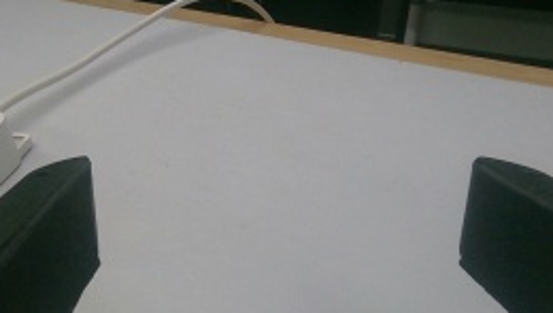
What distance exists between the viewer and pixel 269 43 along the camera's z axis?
449 millimetres

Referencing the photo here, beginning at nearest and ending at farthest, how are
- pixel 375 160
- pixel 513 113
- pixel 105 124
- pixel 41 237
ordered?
1. pixel 41 237
2. pixel 375 160
3. pixel 105 124
4. pixel 513 113

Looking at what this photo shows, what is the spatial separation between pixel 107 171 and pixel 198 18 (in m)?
0.334

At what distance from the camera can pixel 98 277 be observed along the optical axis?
0.194 metres

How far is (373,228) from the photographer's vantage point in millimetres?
230

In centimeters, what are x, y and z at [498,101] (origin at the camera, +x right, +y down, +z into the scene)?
(16.1, -4.1, 35.6)

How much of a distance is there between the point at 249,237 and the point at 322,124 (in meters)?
0.121

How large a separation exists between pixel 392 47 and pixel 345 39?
50mm

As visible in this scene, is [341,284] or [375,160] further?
[375,160]

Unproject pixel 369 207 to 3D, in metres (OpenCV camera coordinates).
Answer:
(0.047, 0.026, 0.243)

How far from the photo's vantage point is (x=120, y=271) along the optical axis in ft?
0.648

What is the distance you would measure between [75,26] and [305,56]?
0.852ft

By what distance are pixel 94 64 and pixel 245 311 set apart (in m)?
0.295

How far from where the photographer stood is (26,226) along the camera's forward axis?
6.7 cm

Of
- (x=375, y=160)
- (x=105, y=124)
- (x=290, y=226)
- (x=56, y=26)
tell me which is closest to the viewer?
(x=290, y=226)

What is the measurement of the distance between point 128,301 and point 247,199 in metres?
0.084

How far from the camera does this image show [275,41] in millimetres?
454

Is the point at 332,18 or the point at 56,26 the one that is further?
the point at 332,18

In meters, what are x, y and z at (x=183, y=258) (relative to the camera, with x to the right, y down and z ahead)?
(-0.042, 0.046, 0.206)

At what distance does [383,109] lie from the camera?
338 mm

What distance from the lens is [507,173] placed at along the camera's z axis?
0.301 feet

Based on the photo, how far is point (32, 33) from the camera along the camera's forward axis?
1.543 feet

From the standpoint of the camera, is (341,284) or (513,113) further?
(513,113)
